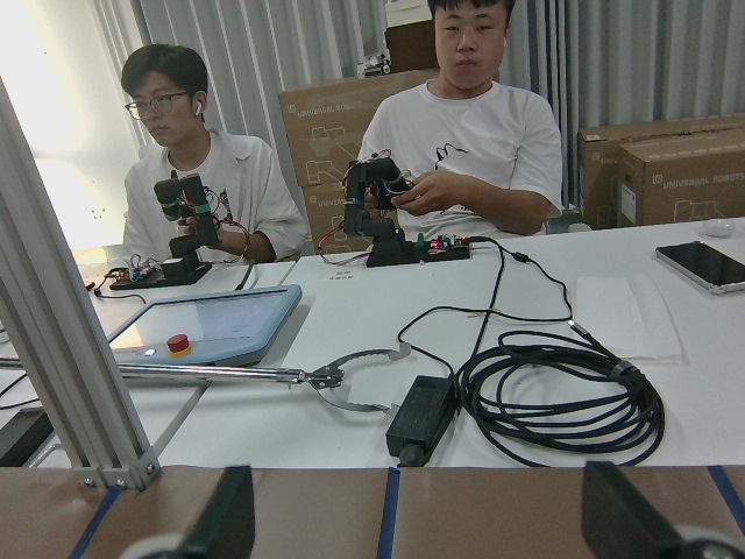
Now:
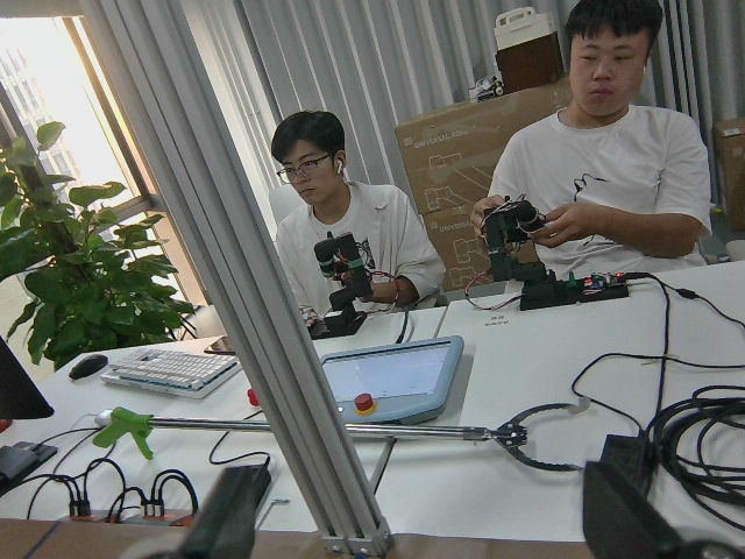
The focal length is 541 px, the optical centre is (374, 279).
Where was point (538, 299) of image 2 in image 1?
[385, 257]
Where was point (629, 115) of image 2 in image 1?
[491, 91]
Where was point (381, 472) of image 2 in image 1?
[185, 414]
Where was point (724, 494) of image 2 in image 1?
[515, 431]
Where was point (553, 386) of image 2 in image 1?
[380, 334]
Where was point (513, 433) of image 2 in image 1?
[329, 376]
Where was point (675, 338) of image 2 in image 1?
[502, 295]
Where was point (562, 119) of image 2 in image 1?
[430, 89]
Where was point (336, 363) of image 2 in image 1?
[162, 308]
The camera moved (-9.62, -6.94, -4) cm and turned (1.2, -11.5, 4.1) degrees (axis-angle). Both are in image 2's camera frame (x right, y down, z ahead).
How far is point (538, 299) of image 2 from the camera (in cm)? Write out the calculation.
Match in image 1: (385, 257)
Lens distortion: small
Corrected for the turn = (385, 257) rotated by (-1.2, 11.5, -4.1) degrees = (494, 263)
Disparity in x = 494 − 538 = -44 px
Pixels from centre = 494 − 374 = 120 px
Depth = (focal length × move right − pixels from centre × move ahead) ÷ disparity = (541 × (-9.62) − 120 × (-4)) ÷ (-44) = (-5204.42 − (-480)) ÷ (-44) = -4724.42 ÷ (-44) = 107.4 cm
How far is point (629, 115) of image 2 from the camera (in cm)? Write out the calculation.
Match in image 1: (491, 91)
Lens distortion: small
Corrected for the turn = (491, 91) rotated by (-1.2, 11.5, -4.1) degrees = (595, 80)
Disparity in y = 80 − 115 = -35 px
Pixels from centre = 80 − 279 = -199 px
Depth = (focal length × move down − pixels from centre × move ahead) ÷ disparity = (541 × (-6.94) − (-199) × (-4)) ÷ (-35) = (-3754.54 − 796) ÷ (-35) = -4550.54 ÷ (-35) = 130.0 cm
